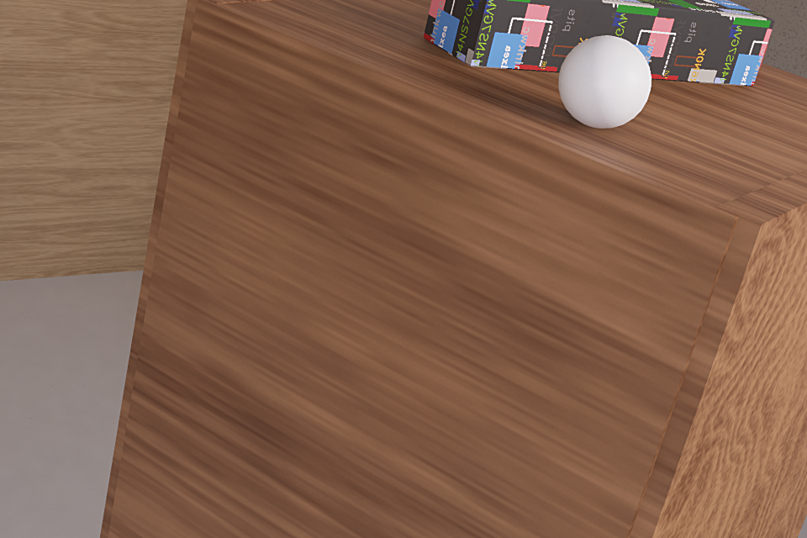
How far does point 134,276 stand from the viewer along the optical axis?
3664 mm

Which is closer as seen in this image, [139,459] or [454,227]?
[454,227]

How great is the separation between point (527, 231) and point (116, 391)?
264.8cm

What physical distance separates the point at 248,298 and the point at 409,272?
0.097 meters

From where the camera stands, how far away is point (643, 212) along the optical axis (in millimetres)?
520

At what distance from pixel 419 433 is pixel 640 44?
0.737ft

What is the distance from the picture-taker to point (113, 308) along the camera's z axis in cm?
345.9

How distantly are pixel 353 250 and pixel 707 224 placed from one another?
168 millimetres

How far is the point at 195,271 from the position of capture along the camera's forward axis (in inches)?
26.10

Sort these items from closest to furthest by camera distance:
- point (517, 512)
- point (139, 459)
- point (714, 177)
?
point (714, 177) → point (517, 512) → point (139, 459)

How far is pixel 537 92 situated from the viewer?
60.7 cm

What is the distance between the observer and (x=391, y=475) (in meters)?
0.617

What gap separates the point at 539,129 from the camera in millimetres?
551

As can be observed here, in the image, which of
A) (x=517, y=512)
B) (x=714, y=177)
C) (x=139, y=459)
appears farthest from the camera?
(x=139, y=459)

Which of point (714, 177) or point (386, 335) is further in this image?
point (386, 335)

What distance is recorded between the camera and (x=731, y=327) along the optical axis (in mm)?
520

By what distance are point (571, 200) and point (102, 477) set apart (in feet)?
7.778

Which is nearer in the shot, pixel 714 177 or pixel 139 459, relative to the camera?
pixel 714 177

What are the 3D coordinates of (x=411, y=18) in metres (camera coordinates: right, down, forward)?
(0.004, -0.127, 0.690)

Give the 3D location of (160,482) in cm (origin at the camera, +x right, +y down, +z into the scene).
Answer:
(-12.7, 11.1, 70.8)

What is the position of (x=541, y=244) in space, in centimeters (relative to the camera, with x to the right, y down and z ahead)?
(5.6, -1.0, 54.8)

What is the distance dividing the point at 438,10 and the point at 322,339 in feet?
0.542

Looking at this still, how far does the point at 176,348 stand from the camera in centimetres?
68.1
